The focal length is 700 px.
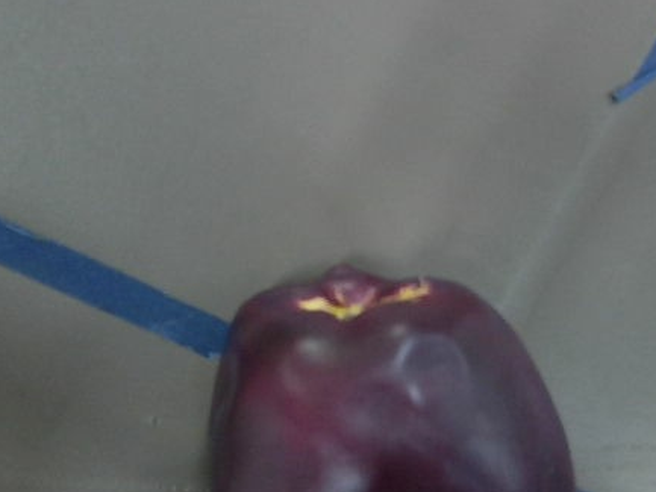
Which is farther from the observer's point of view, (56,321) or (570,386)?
(570,386)

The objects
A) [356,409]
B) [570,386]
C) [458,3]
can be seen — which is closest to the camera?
[356,409]

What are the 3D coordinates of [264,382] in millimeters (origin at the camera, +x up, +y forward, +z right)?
(-29, 151, -14)

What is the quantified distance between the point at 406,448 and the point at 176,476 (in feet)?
0.20

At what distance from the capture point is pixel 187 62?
159mm

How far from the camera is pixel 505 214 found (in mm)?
177

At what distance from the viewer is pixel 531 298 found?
182 millimetres

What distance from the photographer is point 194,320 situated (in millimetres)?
167

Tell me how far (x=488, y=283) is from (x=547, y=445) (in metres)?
0.04

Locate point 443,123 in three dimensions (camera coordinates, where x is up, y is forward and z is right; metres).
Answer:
(0.030, 0.171, 0.028)

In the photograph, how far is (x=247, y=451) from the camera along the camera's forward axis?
0.492 feet

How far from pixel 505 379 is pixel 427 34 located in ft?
0.27

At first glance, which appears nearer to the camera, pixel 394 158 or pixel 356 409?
pixel 356 409

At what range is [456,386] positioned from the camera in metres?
0.15

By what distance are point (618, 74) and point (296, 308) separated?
10.0cm

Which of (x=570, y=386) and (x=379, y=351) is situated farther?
(x=570, y=386)

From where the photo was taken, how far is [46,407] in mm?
164

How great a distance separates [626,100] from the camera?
0.18m

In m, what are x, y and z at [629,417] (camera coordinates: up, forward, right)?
(-0.048, 0.193, 0.085)

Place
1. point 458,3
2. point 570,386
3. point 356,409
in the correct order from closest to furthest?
point 356,409, point 458,3, point 570,386

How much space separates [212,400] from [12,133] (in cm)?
7.4

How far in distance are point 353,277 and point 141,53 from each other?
0.225 ft

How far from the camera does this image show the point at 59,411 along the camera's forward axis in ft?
0.54
